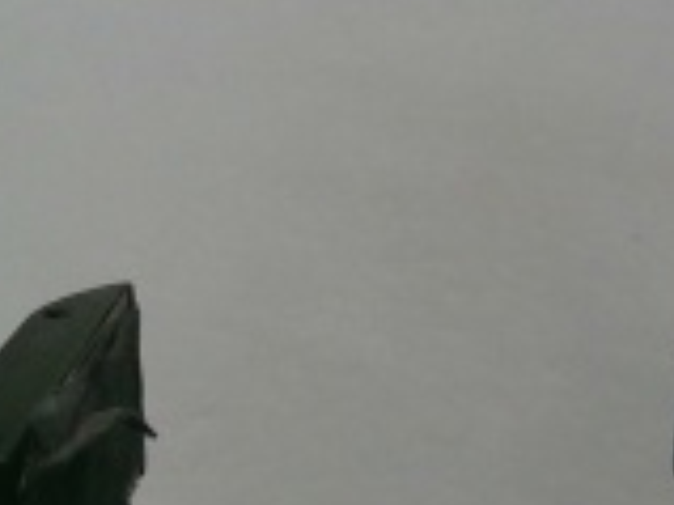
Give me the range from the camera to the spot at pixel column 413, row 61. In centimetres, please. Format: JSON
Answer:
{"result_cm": 21.6}
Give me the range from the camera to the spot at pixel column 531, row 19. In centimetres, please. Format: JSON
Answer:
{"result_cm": 21.7}
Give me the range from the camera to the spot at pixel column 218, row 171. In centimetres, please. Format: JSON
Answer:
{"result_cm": 20.7}
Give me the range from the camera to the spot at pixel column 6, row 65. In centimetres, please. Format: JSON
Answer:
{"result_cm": 23.8}
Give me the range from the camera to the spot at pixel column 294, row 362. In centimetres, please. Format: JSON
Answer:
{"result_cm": 17.8}
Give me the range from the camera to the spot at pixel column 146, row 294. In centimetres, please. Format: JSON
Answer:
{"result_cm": 19.2}
